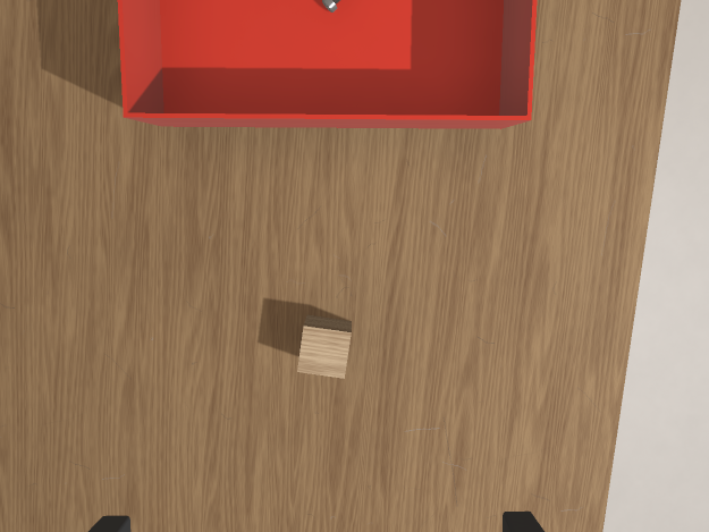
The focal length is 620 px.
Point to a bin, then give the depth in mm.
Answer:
(328,59), 382 mm

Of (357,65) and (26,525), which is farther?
(26,525)

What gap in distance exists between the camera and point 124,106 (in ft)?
1.064

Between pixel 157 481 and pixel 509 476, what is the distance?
243 mm

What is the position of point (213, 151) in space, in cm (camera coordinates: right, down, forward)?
(-8.9, -7.3, 39.4)

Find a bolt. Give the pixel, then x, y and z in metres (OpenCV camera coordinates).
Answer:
[332, 1], at (-0.013, -0.157, 0.369)

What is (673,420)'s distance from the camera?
138.1 centimetres

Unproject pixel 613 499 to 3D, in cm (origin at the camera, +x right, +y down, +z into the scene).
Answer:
(58.9, 53.2, 140.9)

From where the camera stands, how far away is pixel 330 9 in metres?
0.371

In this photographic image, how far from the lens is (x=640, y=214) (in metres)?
0.400

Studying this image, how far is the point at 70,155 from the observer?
0.394 metres

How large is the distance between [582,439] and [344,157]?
0.821 feet

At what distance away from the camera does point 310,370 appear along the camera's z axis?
38.5 cm

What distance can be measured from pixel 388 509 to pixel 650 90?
1.071 feet

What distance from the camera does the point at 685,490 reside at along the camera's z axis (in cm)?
140.6

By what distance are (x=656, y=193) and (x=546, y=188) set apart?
3.437 ft

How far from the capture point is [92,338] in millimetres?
412

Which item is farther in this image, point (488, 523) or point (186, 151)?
point (488, 523)

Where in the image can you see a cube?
[325,346]
